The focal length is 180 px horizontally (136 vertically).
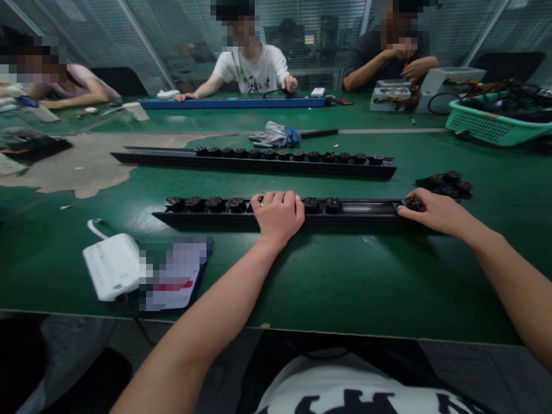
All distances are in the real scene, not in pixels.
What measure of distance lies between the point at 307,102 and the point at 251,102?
293 mm

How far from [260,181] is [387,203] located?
334 mm

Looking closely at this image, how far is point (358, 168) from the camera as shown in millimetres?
472

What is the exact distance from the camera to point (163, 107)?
109.5 centimetres

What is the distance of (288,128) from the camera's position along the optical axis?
2.272 feet

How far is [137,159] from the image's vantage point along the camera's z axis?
686 mm

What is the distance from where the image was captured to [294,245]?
335 mm

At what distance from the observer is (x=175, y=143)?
30.89 inches

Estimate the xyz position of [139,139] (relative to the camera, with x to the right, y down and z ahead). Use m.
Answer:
(-0.549, -0.361, 0.845)

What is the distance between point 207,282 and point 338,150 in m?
0.616

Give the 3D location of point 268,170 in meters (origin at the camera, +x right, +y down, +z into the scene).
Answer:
(-0.018, -0.138, 0.536)

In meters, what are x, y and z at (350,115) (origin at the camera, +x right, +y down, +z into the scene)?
(0.358, -0.579, 0.835)

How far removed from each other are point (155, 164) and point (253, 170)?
33.9cm

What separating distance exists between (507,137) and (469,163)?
0.188 meters

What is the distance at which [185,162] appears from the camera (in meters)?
0.631

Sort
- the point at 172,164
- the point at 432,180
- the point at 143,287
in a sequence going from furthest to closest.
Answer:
the point at 172,164 → the point at 432,180 → the point at 143,287

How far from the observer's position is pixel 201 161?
24.62 inches

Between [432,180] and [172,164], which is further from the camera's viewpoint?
[172,164]

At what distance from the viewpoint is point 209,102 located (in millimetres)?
1042

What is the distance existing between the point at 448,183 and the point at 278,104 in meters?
0.965

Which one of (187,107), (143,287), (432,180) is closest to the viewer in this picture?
(143,287)

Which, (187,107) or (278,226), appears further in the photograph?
(187,107)
